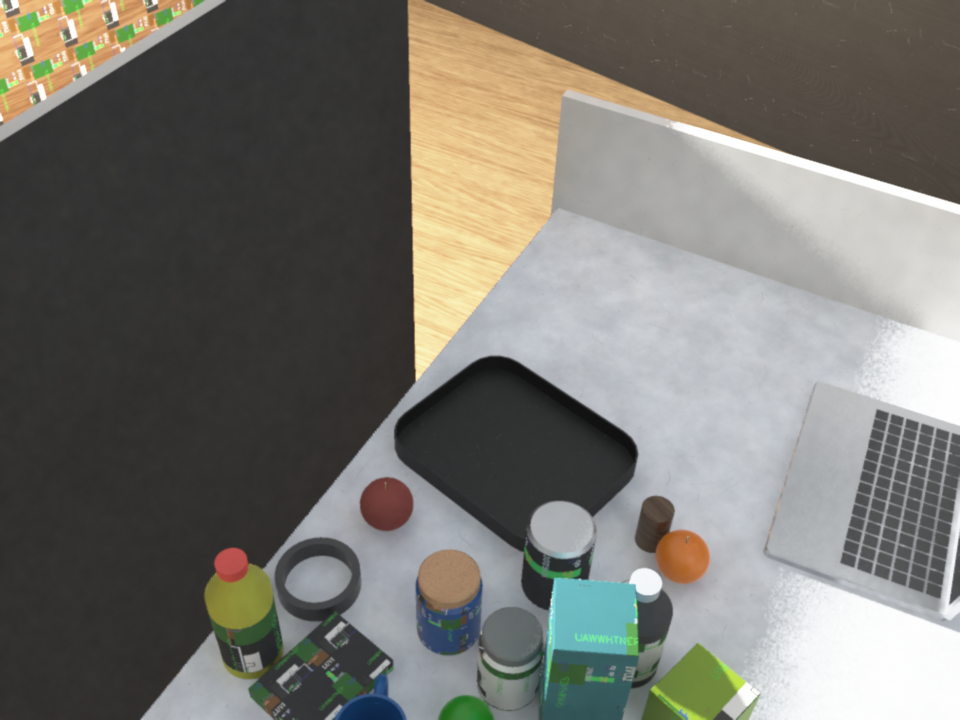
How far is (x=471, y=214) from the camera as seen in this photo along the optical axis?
3.15m

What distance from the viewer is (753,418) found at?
135.6 centimetres

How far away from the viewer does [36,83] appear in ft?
11.01

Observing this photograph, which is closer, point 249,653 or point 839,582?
point 249,653

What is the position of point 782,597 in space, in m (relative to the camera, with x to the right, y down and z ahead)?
(0.339, 0.266, 1.164)

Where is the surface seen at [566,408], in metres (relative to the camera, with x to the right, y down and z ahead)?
(0.113, 0.063, 1.355)

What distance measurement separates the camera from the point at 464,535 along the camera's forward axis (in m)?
1.21

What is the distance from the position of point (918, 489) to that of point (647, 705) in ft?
1.56

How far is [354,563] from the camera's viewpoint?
45.33 inches

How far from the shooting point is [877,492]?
49.53 inches

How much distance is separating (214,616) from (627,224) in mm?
914

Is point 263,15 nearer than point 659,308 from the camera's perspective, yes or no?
Yes

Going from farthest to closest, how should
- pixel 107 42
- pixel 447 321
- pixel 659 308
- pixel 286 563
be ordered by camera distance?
pixel 107 42
pixel 447 321
pixel 659 308
pixel 286 563

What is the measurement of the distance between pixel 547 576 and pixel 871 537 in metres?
0.40

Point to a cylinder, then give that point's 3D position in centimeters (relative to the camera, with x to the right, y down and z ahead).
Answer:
(653, 522), at (19.4, 18.2, 116.1)

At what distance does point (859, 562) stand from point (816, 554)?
4.8 centimetres

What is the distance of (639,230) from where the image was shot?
1619 millimetres

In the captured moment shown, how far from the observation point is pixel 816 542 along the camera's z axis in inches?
47.41

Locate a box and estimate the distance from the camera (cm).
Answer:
[321, 673], 106.1 cm
